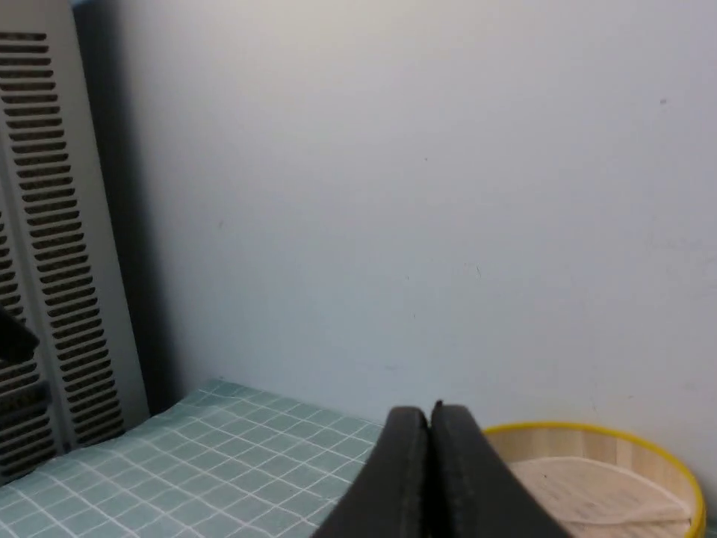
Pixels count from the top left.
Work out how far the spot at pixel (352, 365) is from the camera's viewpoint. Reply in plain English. Its depth is about 933 mm.
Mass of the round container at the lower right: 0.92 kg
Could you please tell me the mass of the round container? 0.92 kg
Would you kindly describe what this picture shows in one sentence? A dark gripper reaches in from the bottom edge towards a pale green surface with a grid of lines, with a round yellow-rimmed container on the right, a grey slatted unit on the left and a plain pale wall behind.
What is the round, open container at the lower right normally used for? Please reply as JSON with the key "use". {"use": "holding or carrying items"}
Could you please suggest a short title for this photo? Quiet corner by a plain wall
